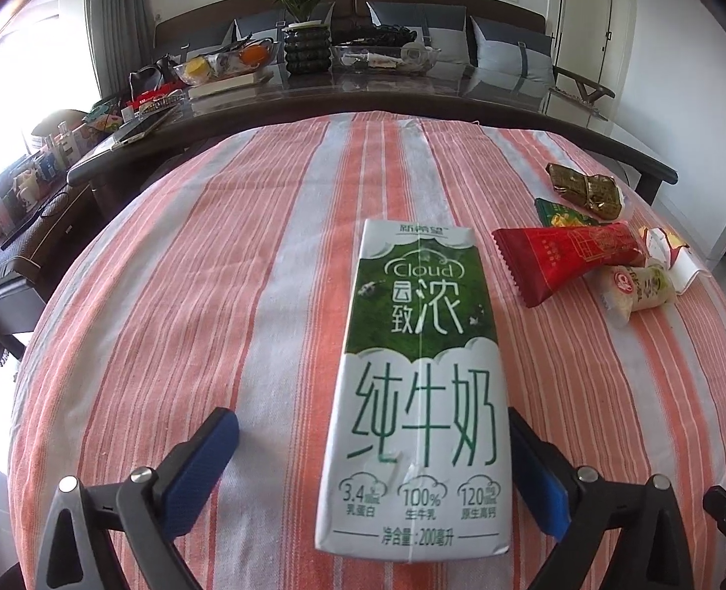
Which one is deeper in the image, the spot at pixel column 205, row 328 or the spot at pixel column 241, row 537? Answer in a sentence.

That's the spot at pixel column 205, row 328.

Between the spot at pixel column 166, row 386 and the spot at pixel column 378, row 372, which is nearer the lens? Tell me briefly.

The spot at pixel column 378, row 372, it seems.

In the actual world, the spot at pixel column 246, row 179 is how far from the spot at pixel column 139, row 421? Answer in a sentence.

My estimate is 20.1 cm.

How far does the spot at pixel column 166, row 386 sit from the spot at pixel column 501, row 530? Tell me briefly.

Somewhere around 14.0 cm.

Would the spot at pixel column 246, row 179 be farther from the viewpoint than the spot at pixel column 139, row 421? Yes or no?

Yes

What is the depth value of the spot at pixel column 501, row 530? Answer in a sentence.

The camera is 5.1 cm from the spot at pixel column 501, row 530.

